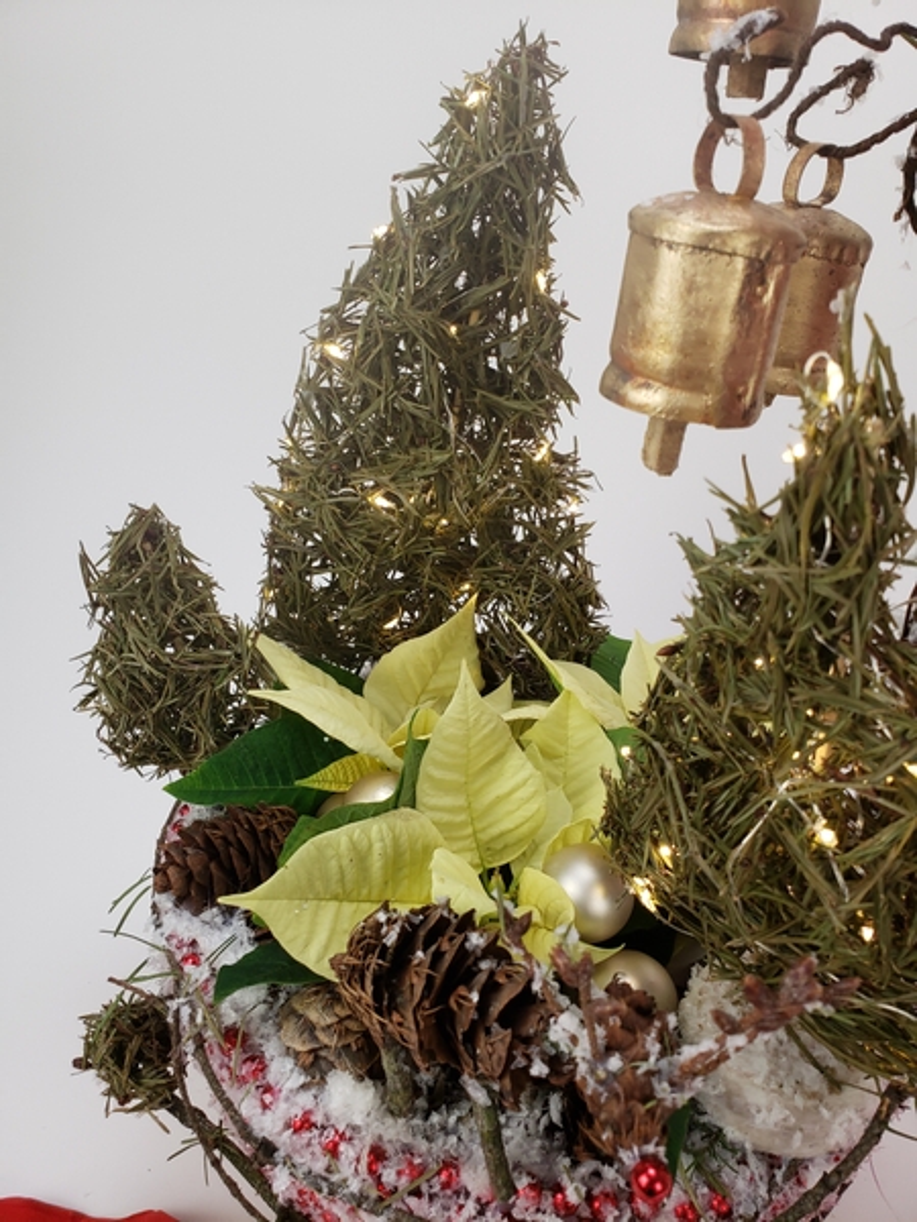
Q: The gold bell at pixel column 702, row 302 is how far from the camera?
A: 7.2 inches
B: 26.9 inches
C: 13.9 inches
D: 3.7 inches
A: B
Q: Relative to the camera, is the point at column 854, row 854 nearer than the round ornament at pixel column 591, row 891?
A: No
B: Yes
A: B
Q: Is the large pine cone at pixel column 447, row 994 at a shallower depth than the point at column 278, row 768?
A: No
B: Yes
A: B
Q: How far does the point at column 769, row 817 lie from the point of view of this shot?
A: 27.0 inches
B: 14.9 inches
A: A
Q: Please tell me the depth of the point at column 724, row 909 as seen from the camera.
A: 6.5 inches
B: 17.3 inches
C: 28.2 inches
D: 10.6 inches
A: C
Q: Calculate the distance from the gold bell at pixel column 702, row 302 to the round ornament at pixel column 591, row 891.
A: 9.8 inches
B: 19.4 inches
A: A
